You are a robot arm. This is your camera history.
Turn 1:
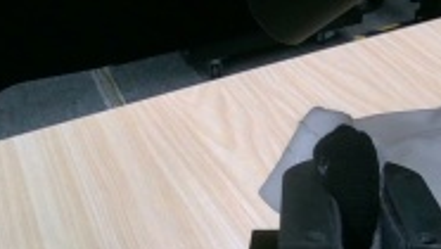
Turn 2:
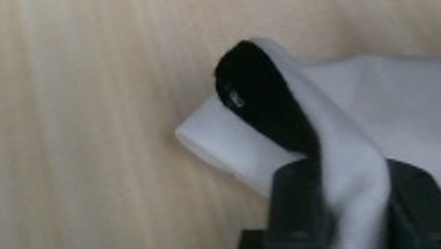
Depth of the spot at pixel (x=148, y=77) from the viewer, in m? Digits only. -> 0.13
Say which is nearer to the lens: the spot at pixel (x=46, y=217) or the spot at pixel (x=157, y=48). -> spot at pixel (x=46, y=217)
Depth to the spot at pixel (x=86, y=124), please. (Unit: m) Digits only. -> 0.13
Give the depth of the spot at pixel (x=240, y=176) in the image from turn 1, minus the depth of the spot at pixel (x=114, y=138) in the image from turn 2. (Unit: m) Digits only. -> 0.22
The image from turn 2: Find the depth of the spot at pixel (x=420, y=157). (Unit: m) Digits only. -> 0.11
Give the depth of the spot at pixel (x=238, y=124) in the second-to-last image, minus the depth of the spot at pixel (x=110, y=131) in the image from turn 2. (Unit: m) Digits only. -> 0.26
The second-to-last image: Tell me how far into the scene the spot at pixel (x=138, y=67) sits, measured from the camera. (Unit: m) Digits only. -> 1.59
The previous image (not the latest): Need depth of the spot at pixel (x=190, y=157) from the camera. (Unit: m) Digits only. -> 0.36
